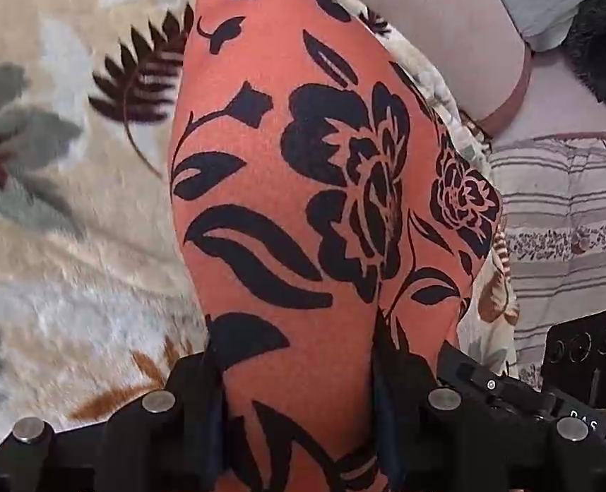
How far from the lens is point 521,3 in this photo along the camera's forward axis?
65.7cm

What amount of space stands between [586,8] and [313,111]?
0.99 meters

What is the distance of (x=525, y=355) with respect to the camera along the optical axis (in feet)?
2.38

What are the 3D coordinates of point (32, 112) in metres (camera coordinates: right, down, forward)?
(-0.157, -0.074, 0.207)

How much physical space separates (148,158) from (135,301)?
0.312 feet

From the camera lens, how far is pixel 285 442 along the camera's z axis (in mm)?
90

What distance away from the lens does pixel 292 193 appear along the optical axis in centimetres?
10.3

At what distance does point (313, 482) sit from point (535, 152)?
89.8cm

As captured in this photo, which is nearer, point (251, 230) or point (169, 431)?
point (169, 431)

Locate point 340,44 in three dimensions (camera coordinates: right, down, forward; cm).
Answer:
(1.2, -6.1, 12.1)

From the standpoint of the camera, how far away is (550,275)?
74.4cm

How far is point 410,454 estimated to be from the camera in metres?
0.07

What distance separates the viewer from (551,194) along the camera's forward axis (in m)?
0.78

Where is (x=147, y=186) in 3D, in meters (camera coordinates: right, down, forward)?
(-0.100, -0.037, 0.265)

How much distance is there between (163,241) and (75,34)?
15.3cm

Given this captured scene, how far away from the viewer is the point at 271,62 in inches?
4.37

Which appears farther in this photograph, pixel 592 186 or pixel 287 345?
pixel 592 186

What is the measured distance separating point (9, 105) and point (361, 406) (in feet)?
0.77

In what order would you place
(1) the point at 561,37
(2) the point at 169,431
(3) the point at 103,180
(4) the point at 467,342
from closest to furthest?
(2) the point at 169,431
(3) the point at 103,180
(4) the point at 467,342
(1) the point at 561,37

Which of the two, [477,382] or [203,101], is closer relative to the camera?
[203,101]

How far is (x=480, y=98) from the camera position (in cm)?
73.5

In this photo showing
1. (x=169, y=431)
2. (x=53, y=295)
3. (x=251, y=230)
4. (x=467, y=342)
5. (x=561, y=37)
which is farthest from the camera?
(x=561, y=37)

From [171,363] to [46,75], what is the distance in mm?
192
